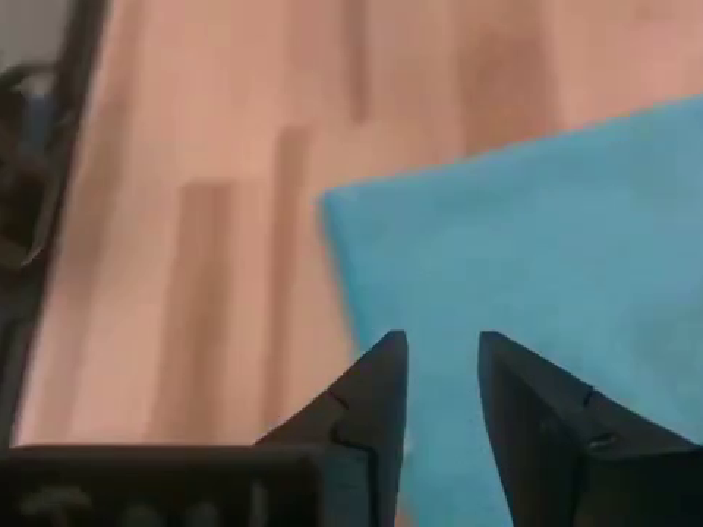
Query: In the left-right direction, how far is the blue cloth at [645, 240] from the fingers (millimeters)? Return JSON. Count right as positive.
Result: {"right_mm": 91}
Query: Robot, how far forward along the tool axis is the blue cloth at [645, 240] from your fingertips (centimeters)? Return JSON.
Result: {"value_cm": 9.0}
